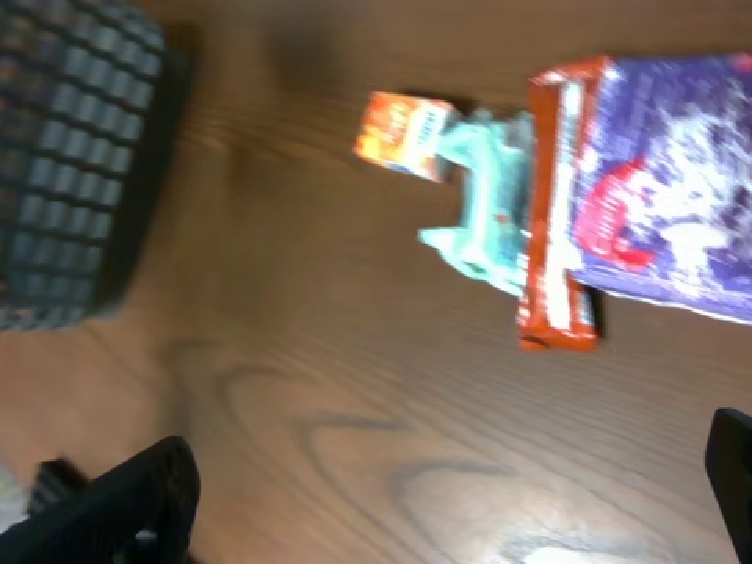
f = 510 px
Operator: Can you confirm the orange box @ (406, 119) lies to the right of the end effector? (Y/N)
Robot: N
Operator: Can you confirm the teal packet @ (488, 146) lies to the right of the end effector? (Y/N)
Robot: Y
Operator: Looking at this photo, what's the depth of the teal packet (cm)?
Robot: 31.7 cm
Operator: How far to go forward till I'm level with the orange box (cm)?
Robot: 31.2 cm
